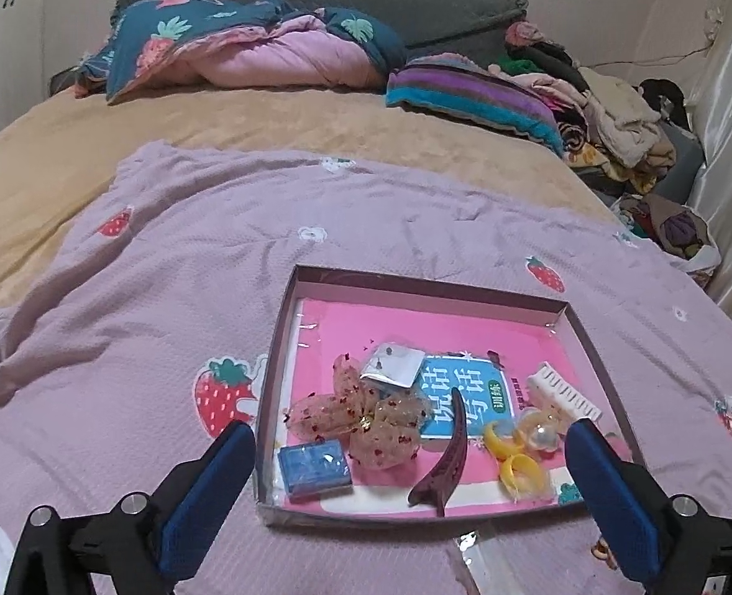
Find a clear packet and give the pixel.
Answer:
(499, 584)

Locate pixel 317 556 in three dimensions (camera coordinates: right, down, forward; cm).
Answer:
(-3.5, 16.0, 19.9)

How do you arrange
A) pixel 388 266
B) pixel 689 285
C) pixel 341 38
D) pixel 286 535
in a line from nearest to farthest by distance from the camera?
pixel 286 535 < pixel 388 266 < pixel 689 285 < pixel 341 38

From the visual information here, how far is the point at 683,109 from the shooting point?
1327 mm

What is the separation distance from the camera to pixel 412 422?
252 millimetres

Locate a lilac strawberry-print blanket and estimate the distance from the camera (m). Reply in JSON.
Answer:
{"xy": [129, 310], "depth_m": 0.306}

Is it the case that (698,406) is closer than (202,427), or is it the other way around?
(202,427)

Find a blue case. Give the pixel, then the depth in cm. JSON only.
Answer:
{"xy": [314, 469], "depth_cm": 22.2}

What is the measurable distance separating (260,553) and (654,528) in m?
0.221

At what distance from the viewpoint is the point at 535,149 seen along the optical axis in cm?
104.0

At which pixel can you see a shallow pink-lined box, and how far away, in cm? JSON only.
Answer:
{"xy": [589, 347], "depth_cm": 34.6}

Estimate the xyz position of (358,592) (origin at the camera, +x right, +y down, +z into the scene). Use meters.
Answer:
(-0.010, 0.179, 0.183)

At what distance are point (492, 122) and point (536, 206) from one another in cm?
54.7

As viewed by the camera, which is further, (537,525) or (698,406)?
(698,406)

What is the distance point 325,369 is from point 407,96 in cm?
98.8

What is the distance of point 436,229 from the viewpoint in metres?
0.513

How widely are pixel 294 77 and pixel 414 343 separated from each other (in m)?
1.043

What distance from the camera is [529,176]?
81.0 centimetres

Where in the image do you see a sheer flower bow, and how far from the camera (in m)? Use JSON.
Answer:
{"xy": [368, 422], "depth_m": 0.251}

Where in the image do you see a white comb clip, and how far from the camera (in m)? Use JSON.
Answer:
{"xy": [564, 400], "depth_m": 0.276}

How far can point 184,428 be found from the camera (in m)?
0.248

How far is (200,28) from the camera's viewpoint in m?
0.848

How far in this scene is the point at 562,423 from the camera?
26.6 centimetres
